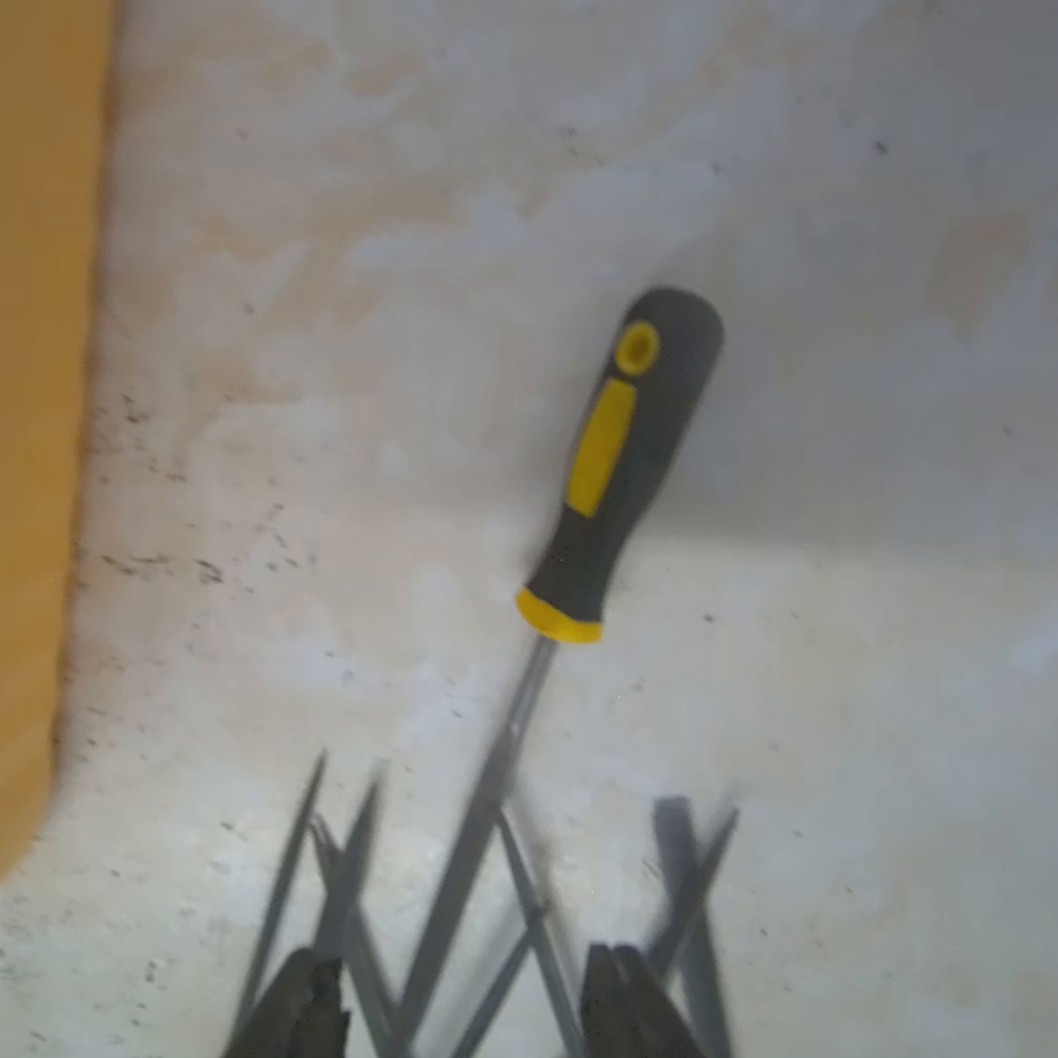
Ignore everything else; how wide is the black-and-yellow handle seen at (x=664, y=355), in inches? approximately 0.7 inches
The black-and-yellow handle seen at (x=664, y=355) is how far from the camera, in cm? approximately 13.5 centimetres
